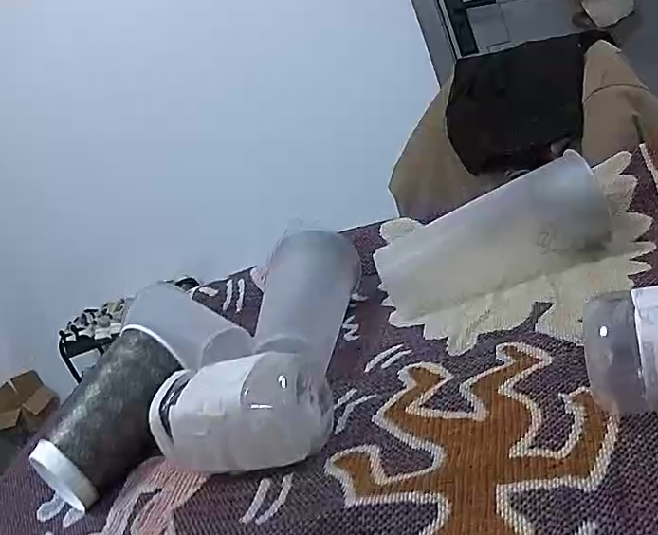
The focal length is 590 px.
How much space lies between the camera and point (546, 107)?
0.92 m

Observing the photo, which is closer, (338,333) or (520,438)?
(520,438)

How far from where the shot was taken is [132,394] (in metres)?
0.42

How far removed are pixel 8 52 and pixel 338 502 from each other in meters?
2.37

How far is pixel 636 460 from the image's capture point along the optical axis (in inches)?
9.07

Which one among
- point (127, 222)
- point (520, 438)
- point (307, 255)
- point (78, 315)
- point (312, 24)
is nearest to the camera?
point (520, 438)

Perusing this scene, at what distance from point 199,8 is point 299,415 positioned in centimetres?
179.4

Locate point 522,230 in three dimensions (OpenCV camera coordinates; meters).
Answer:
(0.152, -0.032, 0.444)

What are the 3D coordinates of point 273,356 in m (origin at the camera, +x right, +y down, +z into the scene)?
(-0.034, 0.053, 0.352)

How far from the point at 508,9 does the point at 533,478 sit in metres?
1.64

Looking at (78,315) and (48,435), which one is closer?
(48,435)

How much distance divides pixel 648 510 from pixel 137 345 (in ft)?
1.24

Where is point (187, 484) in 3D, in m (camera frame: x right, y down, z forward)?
(-0.103, 0.143, 0.375)

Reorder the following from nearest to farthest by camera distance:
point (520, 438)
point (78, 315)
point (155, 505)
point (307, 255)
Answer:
point (520, 438), point (155, 505), point (307, 255), point (78, 315)

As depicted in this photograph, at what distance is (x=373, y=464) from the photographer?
1.027 feet

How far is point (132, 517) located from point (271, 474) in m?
0.11

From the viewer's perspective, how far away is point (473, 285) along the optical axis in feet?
1.50

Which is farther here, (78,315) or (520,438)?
(78,315)

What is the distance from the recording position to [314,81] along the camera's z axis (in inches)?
70.97

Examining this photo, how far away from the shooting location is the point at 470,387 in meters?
0.34

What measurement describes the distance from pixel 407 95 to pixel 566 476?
64.76 inches

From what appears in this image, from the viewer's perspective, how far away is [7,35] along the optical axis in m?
1.95

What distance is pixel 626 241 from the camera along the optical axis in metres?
0.45
